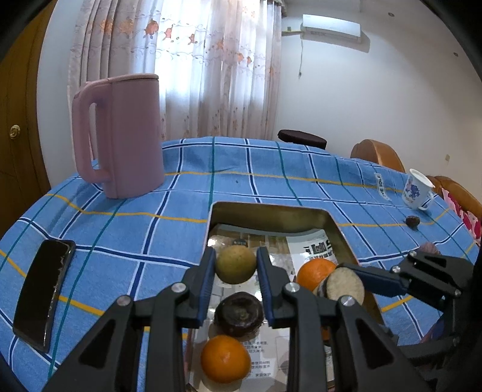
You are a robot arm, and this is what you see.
1. Is the gap between the camera and the rectangular metal tray at (x=331, y=226) smaller than 30 cm? Answer in JSON.
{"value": true}
2. Give the depth of the point at (x=316, y=280) relative to the camera. Use centimeters. No need to be exact. Answer in JSON.
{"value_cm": 14}
3. Say the depth of the point at (x=324, y=171). Use centimeters. No need to be exact. Answer in JSON.
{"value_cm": 41}
4. Which object has the greater depth, the point at (x=228, y=83) or the round yellow-green fruit at (x=236, y=265)? Answer in JSON.
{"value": "point at (x=228, y=83)"}
5. Looking at this photo, what's the depth of the point at (x=161, y=171), in centimeters? No need to be exact. Answer in JSON.
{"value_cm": 34}
6. Kindly provide the distance between the round yellow-green fruit at (x=236, y=265) and the rectangular metal tray at (x=331, y=226). Use centimeters. No need to be exact. Answer in JSON.
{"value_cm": 15}
